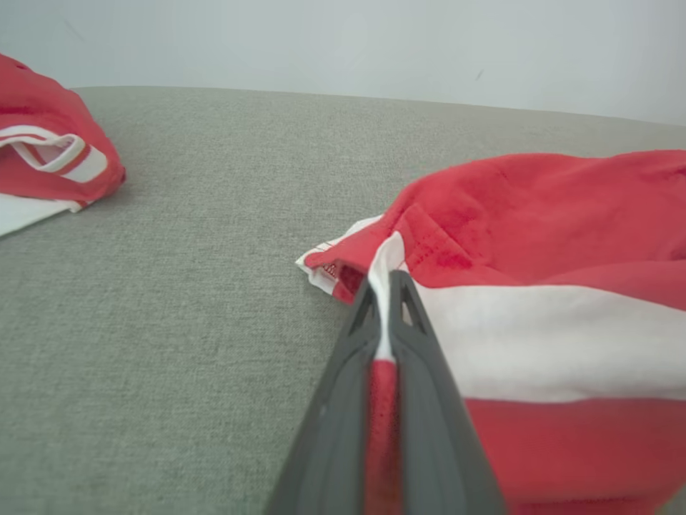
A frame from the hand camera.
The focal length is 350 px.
What's the range from the camera to the spot at pixel (259,218)?
21.1 cm.
Give an estimate of the distance between the spot at pixel (181,434) and the spot at pixel (36,378).
6.7 cm.
Measure how far the spot at pixel (259,218) and the spot at pixel (53,485) are from each other.
14.5 cm.
Give the depth of the spot at pixel (520,166) relative to the camera.
20.2 cm.
Estimate depth: the spot at pixel (184,202).
22.1 cm.
What's the camera's distance to the spot at pixel (53,485)?
12.1 cm.
Is the spot at pixel (36,378) nearer to the point the photo was taken from than the spot at pixel (399,337)? (Y/N)
N.
